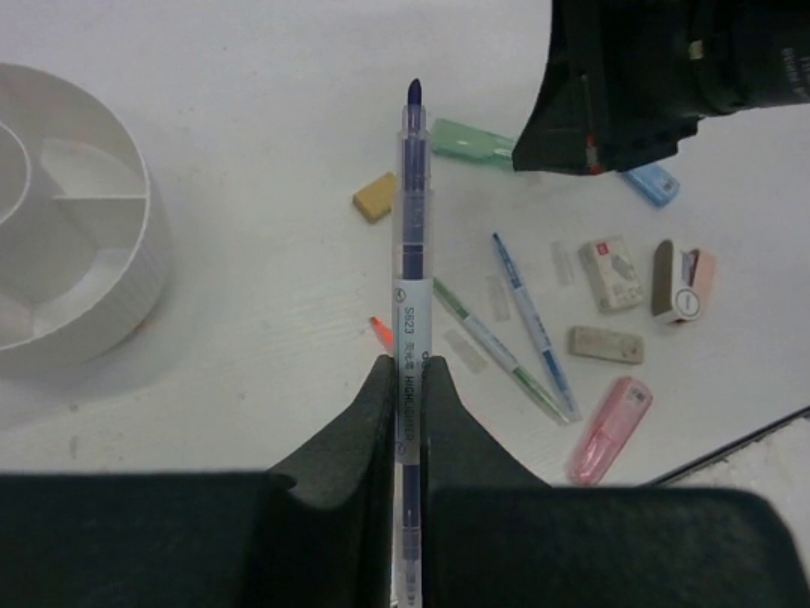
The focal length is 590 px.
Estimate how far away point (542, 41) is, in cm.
49.2
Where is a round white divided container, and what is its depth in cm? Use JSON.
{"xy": [132, 260], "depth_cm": 27.8}
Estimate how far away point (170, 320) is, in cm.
36.3
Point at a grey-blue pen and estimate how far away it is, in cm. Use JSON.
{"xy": [413, 192], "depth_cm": 13.6}
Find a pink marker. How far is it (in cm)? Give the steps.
Position in the image: (609, 425)
Endpoints: (592, 423), (625, 443)
Span in pixels = sqrt((625 - 592)^2 + (443 - 423)^2) = 39 px
True span ≈ 2.7 cm
Distance = focal length * true span / span in pixels = 590 * 2.7 / 39 = 40.8 cm
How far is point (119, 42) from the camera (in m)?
0.403
